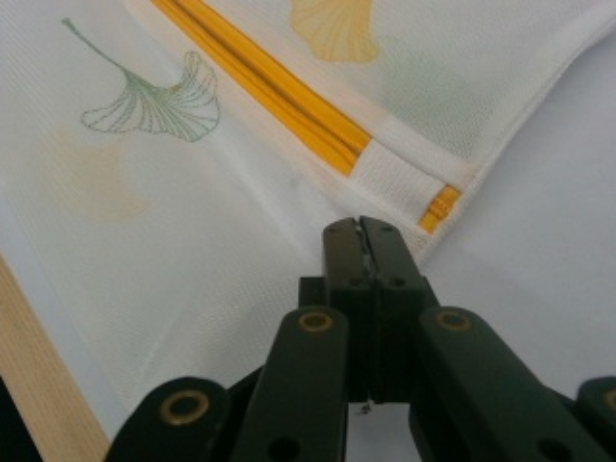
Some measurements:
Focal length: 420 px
Depth of point (597, 60) from the viewer (centimeters)? The depth is 10.0 centimeters.
How far is point (445, 31) from where the picture was taken (centimeters)? 11.0 centimeters.
What depth would a depth sensor at the camera report for point (126, 212) (centimeters)? Point (126, 212) sits about 14.8 centimeters away.
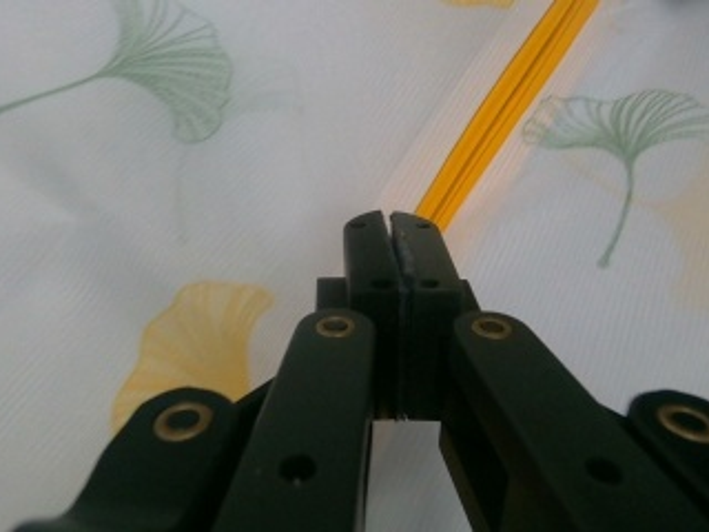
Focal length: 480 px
Depth of point (552, 32) from the viewer (centimeters)? The depth is 15.8 centimeters.
How far is point (23, 43) from where the picture was taken (centimeters)? 13.7 centimeters.
What depth would a depth sensor at the camera report for point (262, 338) (centimeters)? Point (262, 338) sits about 11.2 centimeters away.
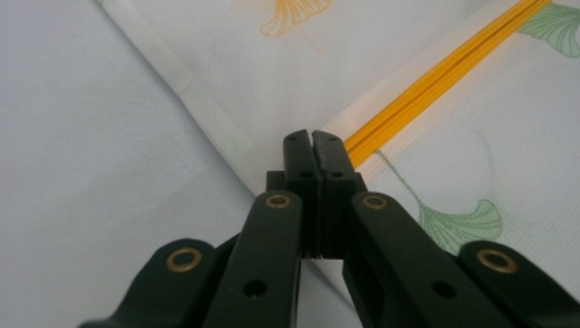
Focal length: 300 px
Depth of point (524, 100) from the viewer (centimeters)? The depth is 14.7 centimeters.
How far is point (318, 151) from where the picture was taken (centimeters)? 9.5 centimeters.
What depth would a depth sensor at the camera report for point (177, 126) (centimeters)? Point (177, 126) sits about 12.2 centimeters away.
